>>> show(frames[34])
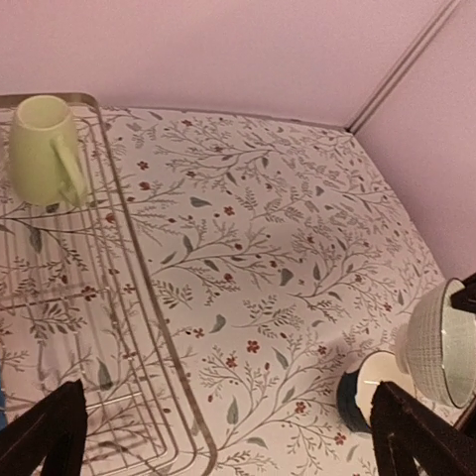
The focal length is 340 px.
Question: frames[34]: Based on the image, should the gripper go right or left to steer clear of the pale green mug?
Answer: right

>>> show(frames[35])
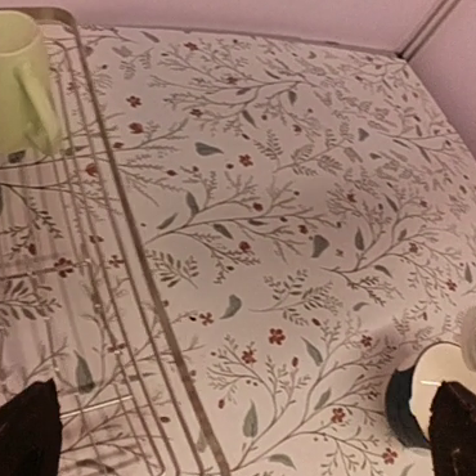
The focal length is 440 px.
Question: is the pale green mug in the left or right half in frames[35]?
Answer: left

